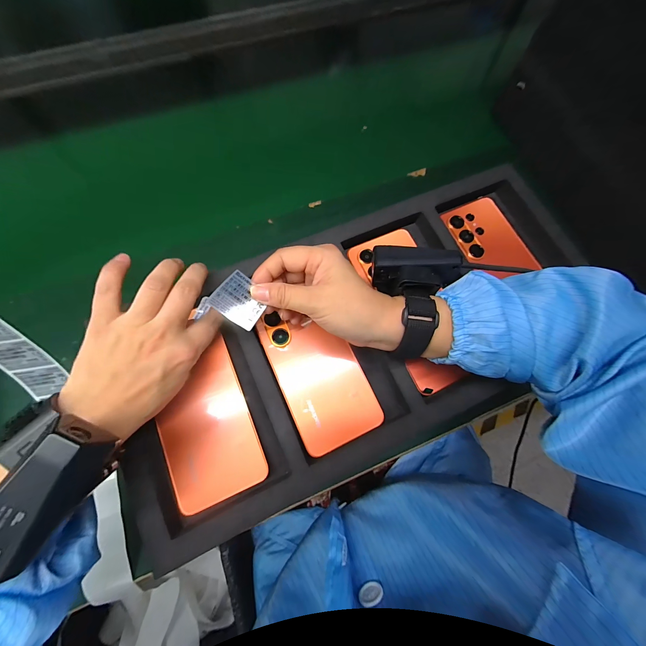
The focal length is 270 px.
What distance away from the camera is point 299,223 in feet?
1.409

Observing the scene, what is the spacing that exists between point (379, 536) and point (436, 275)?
24.0 cm

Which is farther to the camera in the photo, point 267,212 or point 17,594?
point 267,212

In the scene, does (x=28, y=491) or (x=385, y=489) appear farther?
(x=385, y=489)

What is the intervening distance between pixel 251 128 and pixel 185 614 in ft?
2.642

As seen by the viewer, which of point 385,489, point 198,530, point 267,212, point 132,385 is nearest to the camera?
point 132,385

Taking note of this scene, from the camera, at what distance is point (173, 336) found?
20.8 centimetres

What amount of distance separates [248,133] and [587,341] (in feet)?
1.734

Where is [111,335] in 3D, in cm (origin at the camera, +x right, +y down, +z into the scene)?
(-14.9, 0.9, 19.3)

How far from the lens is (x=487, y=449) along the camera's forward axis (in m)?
1.084

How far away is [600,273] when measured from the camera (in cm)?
19.6

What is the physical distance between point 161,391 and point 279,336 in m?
0.106

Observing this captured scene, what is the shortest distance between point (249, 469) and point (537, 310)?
265 millimetres

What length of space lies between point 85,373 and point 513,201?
44.3 cm

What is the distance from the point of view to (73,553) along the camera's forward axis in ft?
0.565

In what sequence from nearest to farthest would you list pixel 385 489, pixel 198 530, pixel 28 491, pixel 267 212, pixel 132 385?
pixel 28 491 → pixel 132 385 → pixel 198 530 → pixel 385 489 → pixel 267 212

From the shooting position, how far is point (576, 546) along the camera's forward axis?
15.3 centimetres

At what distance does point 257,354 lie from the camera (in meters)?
0.254

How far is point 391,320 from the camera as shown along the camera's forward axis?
208mm

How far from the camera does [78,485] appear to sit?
5.68 inches

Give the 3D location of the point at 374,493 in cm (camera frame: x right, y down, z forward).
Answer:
(5.6, 18.6, 29.9)

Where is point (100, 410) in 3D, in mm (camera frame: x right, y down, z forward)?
(-149, 59, 184)

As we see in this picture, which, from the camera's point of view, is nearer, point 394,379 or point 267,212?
point 394,379
